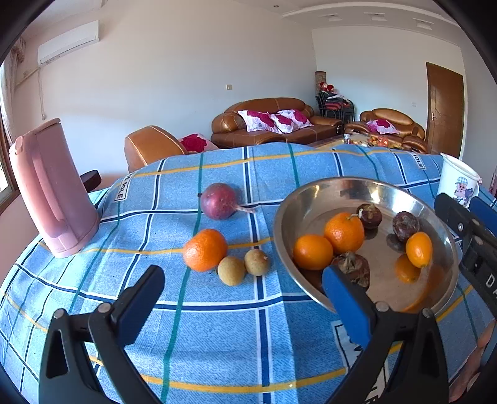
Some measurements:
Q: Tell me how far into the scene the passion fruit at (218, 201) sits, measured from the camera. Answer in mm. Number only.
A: 244
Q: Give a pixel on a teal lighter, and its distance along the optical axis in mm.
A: no teal lighter in this image
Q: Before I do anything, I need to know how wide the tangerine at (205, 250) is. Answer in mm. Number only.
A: 48
